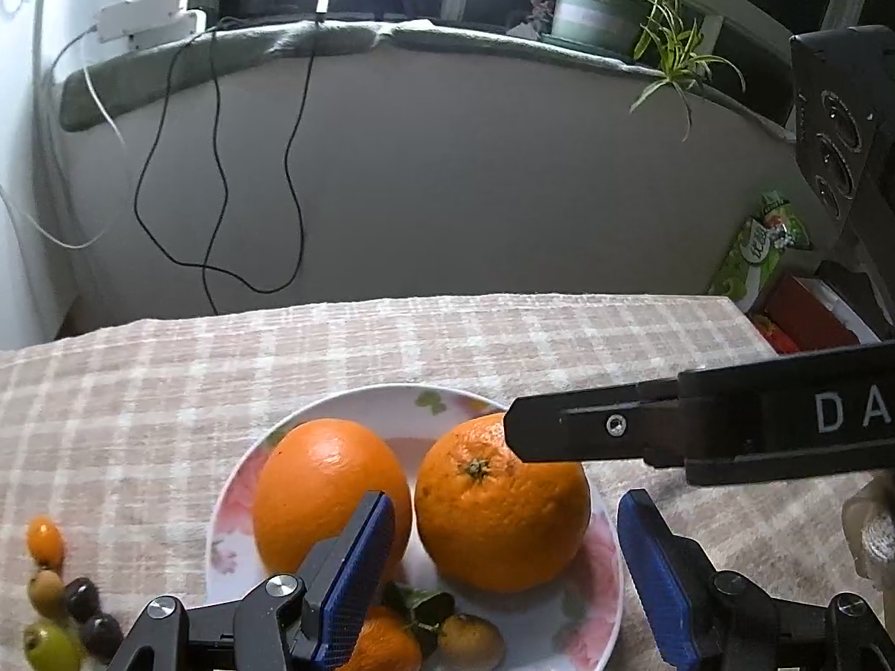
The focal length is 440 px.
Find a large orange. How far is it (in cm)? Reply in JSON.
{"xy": [502, 523], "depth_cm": 15.2}
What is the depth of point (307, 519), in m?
0.132
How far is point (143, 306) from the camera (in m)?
0.465
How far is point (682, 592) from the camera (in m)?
0.073
